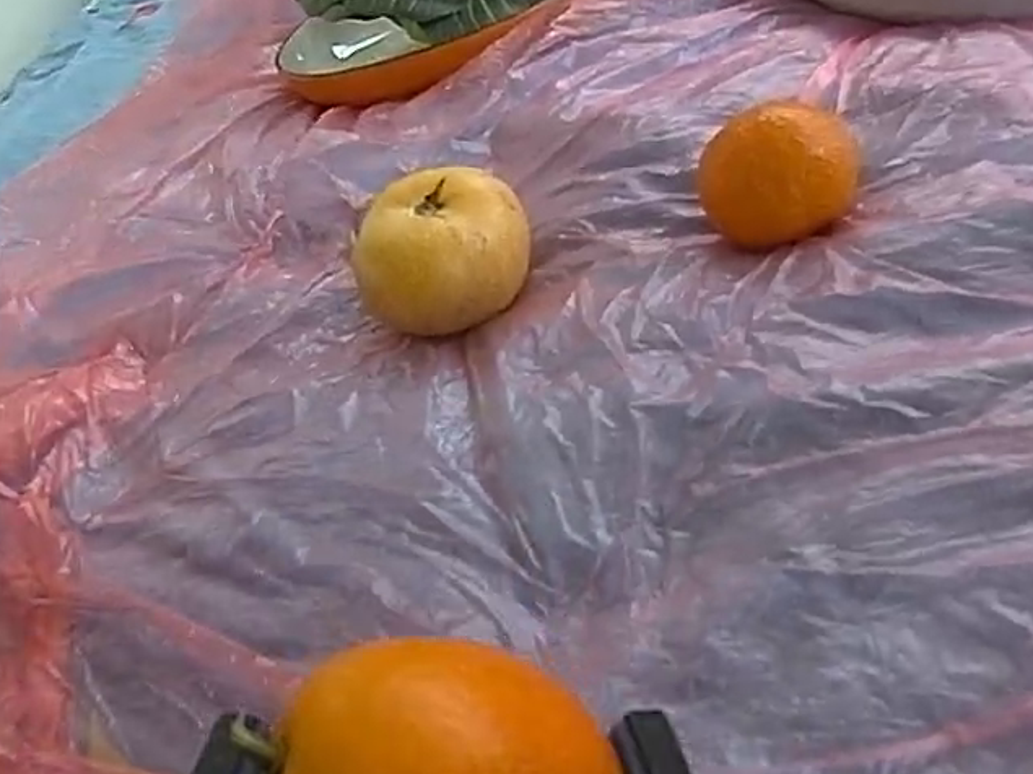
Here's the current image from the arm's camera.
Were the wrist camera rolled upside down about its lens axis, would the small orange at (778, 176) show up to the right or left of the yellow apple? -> Left
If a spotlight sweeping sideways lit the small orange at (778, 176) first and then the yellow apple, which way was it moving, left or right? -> Left
